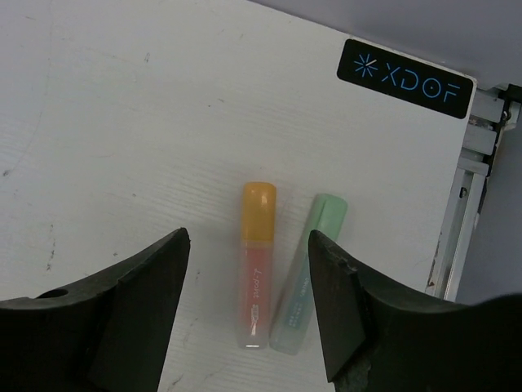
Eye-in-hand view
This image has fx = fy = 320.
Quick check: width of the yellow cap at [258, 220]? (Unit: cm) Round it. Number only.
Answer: 2
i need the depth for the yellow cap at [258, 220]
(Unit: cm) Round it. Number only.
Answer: 23
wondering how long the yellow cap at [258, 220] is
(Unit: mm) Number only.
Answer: 41
